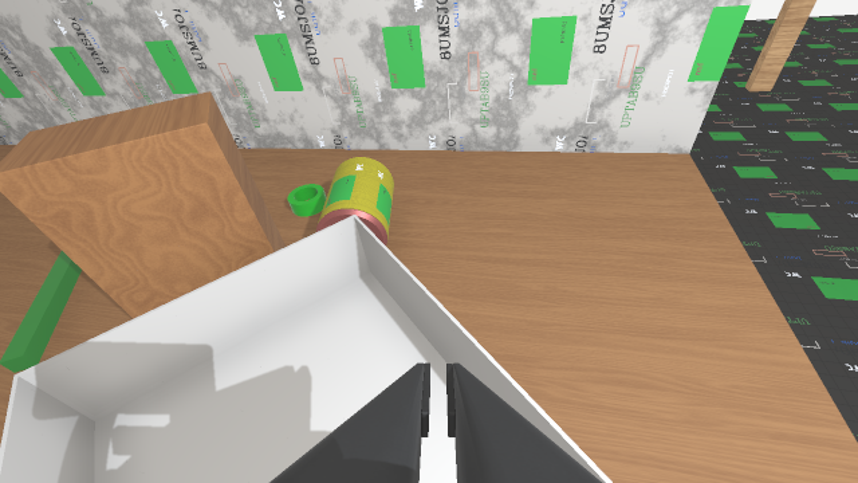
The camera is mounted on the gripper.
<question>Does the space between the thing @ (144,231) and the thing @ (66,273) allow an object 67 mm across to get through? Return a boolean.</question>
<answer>true</answer>
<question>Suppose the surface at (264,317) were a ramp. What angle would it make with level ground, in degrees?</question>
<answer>90</answer>
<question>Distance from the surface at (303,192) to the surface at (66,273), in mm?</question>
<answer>277</answer>
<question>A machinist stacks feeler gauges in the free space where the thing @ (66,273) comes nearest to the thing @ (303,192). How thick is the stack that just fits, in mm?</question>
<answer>254</answer>
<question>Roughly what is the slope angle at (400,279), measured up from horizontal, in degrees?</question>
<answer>90</answer>
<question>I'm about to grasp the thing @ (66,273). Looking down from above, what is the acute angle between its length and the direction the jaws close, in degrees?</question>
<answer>68</answer>
